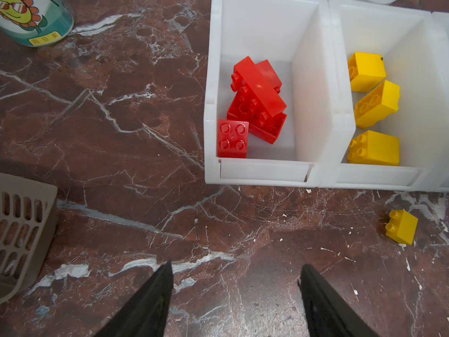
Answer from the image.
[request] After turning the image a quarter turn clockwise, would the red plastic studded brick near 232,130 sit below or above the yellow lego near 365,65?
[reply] Above
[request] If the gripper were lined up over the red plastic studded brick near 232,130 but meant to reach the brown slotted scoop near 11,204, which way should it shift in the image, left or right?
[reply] Left
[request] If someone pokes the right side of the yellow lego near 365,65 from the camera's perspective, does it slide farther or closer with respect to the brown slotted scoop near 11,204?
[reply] Closer
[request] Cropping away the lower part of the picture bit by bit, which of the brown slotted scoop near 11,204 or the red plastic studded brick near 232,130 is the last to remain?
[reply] The red plastic studded brick
